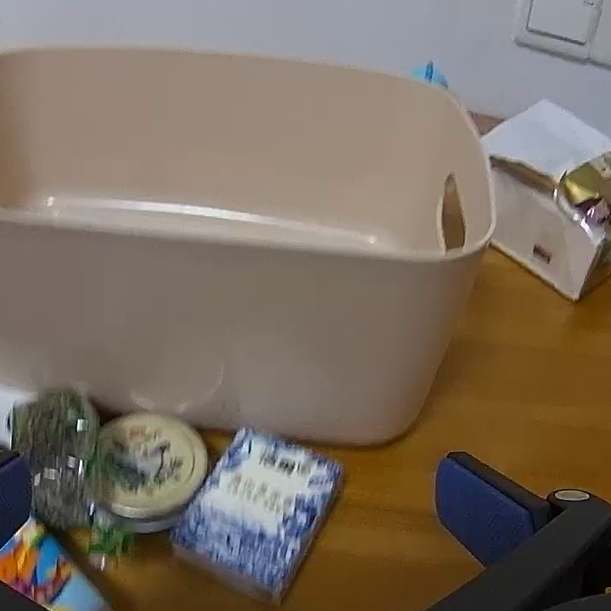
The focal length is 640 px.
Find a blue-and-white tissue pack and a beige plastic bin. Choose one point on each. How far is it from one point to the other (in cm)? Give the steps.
Blue-and-white tissue pack: at (249, 528), depth ≈ 23.3 cm
Beige plastic bin: at (212, 240), depth ≈ 20.8 cm
Gap in the image plane ≈ 10.7 cm
Depth gap = 23.3 − 20.8 = 2.5 cm
Total distance = √(gap in the image plane² + depth gap²) = √(10.7² + 2.5²) = 11.0 cm
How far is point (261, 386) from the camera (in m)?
0.26
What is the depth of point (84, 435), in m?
0.24
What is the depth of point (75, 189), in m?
0.44
